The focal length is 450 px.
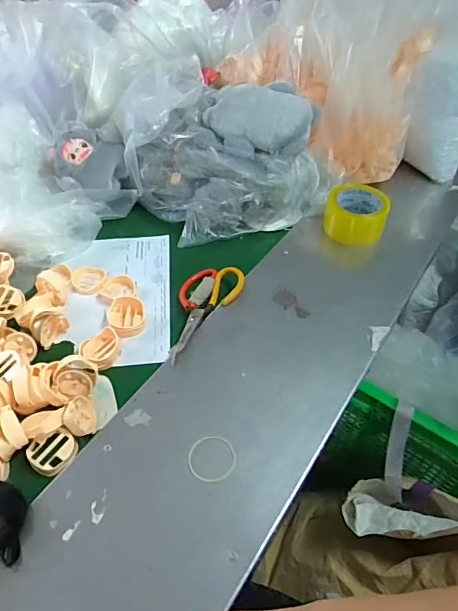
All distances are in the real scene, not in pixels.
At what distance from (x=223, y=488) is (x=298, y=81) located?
727 mm

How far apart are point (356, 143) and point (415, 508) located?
0.67 metres

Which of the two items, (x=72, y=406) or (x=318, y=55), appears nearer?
(x=72, y=406)

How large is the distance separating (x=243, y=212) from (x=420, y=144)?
0.39 metres

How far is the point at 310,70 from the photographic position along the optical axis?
833 millimetres

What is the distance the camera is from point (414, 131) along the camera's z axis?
0.91m

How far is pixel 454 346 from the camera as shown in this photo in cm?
96.2

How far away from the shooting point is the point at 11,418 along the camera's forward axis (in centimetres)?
54.3

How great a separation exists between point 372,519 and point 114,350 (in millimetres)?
531

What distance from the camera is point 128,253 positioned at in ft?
2.71

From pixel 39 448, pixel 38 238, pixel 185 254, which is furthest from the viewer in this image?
pixel 185 254

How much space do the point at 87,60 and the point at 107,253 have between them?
431mm

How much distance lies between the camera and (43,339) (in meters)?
0.68

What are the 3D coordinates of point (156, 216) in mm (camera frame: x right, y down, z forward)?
(-143, -175, 888)

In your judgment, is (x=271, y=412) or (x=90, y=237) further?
(x=90, y=237)

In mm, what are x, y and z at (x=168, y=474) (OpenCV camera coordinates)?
(-70, 197, 525)

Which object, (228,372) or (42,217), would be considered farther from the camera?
(42,217)

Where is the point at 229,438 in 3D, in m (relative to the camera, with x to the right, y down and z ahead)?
(0.000, 0.162, 0.552)

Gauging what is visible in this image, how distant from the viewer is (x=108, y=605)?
1.462ft

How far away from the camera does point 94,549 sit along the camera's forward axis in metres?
0.48

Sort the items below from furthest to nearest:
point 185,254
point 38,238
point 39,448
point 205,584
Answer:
point 185,254 > point 38,238 > point 39,448 > point 205,584

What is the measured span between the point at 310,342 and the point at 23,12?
2.684 feet

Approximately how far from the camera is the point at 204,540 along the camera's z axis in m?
0.48
